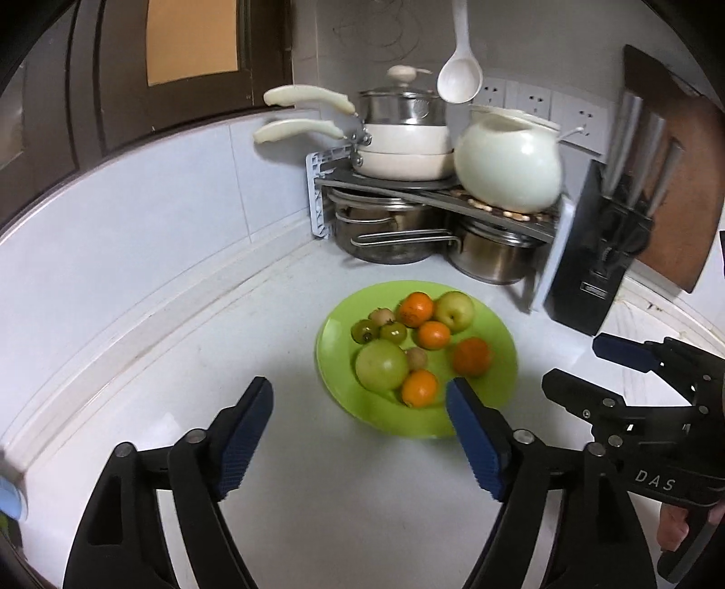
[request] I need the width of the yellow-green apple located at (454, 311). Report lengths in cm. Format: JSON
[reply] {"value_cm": 5}
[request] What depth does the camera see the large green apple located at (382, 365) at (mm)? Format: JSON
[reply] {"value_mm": 241}
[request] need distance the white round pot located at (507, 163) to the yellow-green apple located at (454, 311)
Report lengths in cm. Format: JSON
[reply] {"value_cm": 18}
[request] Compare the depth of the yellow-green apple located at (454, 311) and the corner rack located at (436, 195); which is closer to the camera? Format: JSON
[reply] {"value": "yellow-green apple"}
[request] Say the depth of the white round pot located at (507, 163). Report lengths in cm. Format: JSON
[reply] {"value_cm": 25}
